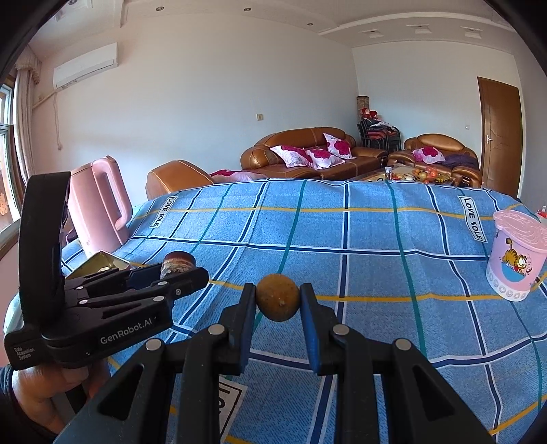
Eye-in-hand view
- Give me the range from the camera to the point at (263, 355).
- approximately 15.9 centimetres
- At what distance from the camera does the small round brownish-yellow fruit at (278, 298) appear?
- approximately 11.0 centimetres
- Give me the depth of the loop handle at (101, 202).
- approximately 34.2 centimetres
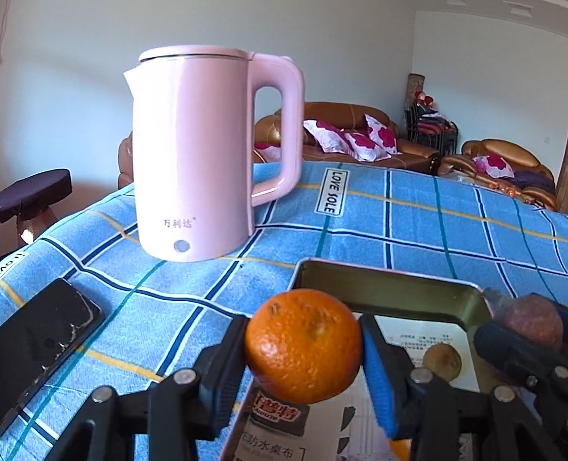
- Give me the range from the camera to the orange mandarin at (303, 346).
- approximately 9.1 centimetres
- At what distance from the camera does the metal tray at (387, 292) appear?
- approximately 21.5 centimetres
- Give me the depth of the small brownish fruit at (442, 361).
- approximately 15.6 centimetres
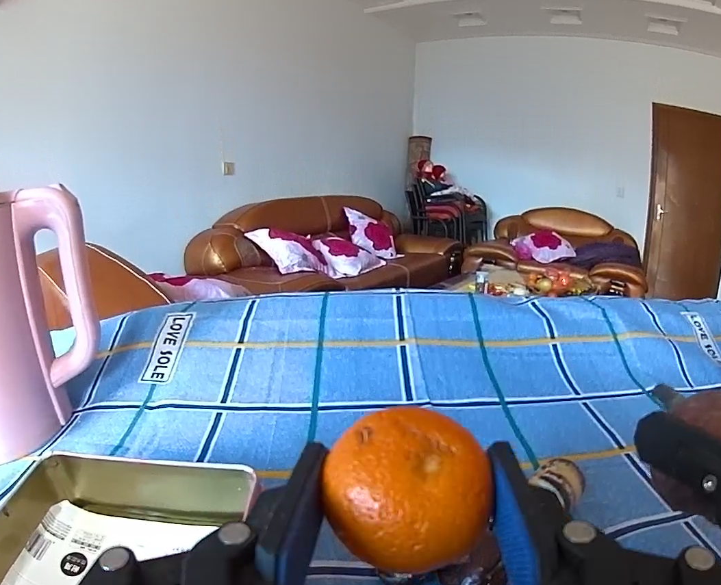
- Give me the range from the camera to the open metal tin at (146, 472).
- approximately 19.5 centimetres
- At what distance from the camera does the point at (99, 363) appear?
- approximately 37.8 centimetres
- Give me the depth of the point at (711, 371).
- approximately 34.9 centimetres
